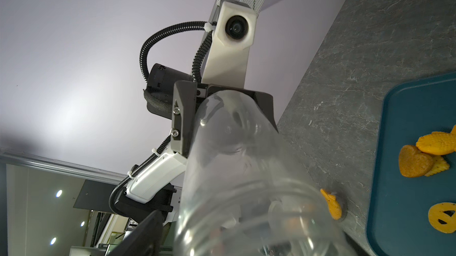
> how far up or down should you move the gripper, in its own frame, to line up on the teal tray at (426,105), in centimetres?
Move the gripper 2.0 centimeters down.
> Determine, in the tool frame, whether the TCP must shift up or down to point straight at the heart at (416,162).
Go down.
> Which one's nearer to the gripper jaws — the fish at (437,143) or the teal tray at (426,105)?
It would be the fish.
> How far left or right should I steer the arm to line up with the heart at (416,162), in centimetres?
28.7 centimeters to the right, more or less.
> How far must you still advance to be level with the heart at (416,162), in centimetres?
The heart at (416,162) is 16.0 centimeters ahead.
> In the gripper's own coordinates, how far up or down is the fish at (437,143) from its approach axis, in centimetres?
It's 5.4 centimeters down in the gripper's frame.
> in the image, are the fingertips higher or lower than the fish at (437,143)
In the image, the fingertips appear lower than the fish at (437,143).
